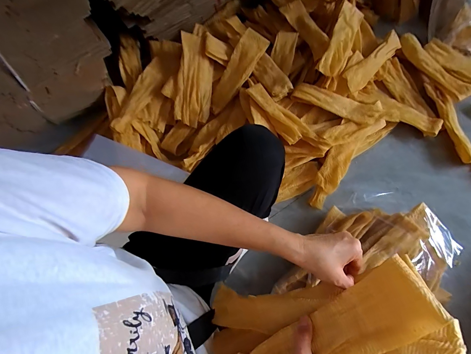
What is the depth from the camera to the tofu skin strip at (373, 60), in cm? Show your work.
Opposite edges: (347, 84), (399, 38)
Actual size across the line of sight ≈ 23.5 cm
Size in the image = √((399 - 347)² + (84 - 38)²) = 69 px
Focal length ≈ 250 px
Distance = focal length · actual size / size in the image = 250 · 23.5 / 69 = 85.1 cm
